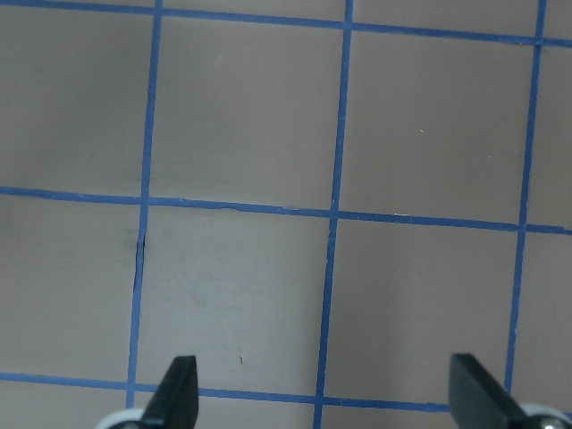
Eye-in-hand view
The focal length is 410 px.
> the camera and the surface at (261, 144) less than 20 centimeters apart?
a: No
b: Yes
a
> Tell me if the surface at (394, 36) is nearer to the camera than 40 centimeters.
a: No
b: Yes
a
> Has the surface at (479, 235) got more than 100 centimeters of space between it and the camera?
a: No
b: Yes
a
